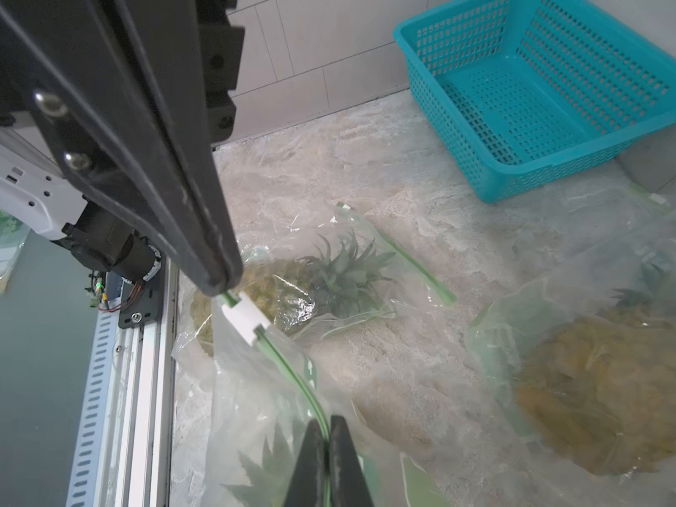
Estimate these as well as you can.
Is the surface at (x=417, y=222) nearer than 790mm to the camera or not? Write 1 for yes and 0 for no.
1
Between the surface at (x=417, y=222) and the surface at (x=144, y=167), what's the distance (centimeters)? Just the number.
42.0
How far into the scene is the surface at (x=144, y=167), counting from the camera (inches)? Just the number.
3.0
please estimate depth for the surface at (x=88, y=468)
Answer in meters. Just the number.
0.358
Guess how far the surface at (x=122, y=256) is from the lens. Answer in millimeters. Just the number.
425
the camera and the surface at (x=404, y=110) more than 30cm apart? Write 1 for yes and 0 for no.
1
